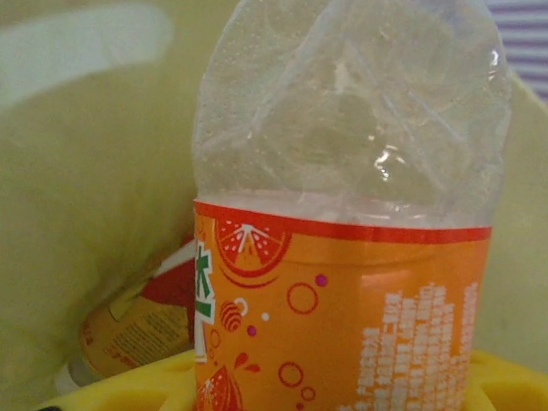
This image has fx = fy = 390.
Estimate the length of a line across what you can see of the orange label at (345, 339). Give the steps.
True size ~ 4.4 cm
Opposite edges: (195, 326), (468, 351)
Apparent size = sqrt((468 - 195)**2 + (351 - 326)**2) = 274 px
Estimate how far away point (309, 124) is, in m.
0.066
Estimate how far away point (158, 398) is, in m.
0.069
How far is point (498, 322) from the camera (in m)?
0.178
